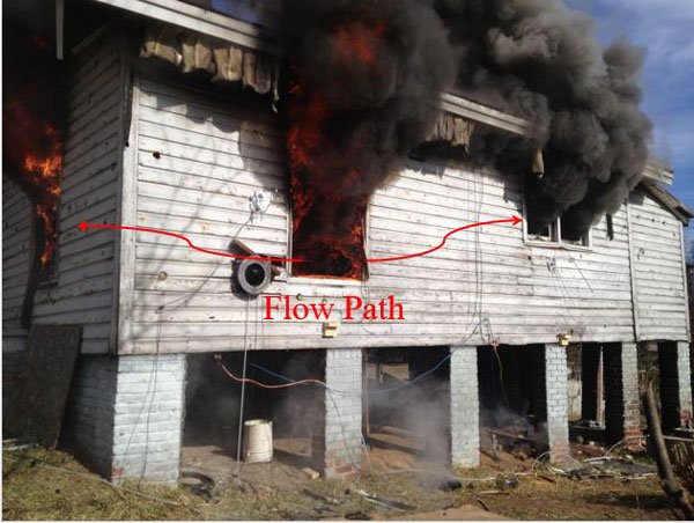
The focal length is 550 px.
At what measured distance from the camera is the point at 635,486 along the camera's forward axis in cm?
1022

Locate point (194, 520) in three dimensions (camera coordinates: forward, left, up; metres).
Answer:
(6.27, 1.73, -2.94)

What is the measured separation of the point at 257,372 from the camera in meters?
12.1

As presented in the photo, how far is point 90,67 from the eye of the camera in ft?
26.9

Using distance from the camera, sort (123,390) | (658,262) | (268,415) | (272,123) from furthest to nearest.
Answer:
(658,262), (268,415), (272,123), (123,390)

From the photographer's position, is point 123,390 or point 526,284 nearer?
point 123,390

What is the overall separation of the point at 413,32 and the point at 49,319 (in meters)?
7.36

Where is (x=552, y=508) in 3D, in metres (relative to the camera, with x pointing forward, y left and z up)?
(8.55, -3.19, -3.83)

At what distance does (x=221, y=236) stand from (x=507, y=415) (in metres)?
9.92

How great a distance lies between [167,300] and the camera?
7133mm

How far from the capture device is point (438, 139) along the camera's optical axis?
31.2ft

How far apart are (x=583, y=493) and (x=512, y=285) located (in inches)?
158

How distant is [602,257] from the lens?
43.3 feet

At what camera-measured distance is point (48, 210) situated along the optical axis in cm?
942

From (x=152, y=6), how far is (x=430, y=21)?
4.62 m

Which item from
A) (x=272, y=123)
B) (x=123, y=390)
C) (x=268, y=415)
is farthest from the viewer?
(x=268, y=415)

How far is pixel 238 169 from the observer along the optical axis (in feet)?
25.9

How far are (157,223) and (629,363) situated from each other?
11.6 meters

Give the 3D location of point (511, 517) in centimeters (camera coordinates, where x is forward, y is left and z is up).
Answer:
(779, -233, -362)

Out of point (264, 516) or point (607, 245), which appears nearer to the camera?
point (264, 516)

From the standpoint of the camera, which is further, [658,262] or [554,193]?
[658,262]

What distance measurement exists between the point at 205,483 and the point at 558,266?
336 inches

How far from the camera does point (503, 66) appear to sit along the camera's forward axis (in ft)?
39.5
